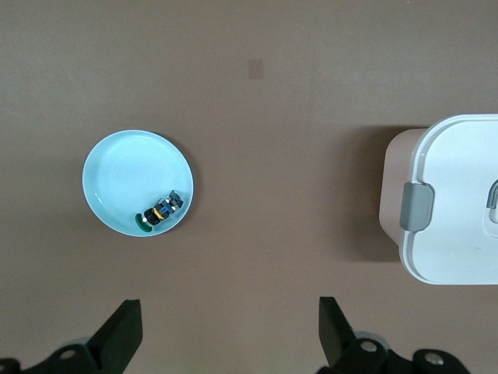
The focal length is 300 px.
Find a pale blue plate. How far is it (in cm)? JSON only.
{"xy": [134, 167], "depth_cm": 51.9}
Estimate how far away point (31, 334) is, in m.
0.586
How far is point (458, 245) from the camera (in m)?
0.404
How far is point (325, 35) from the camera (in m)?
0.485
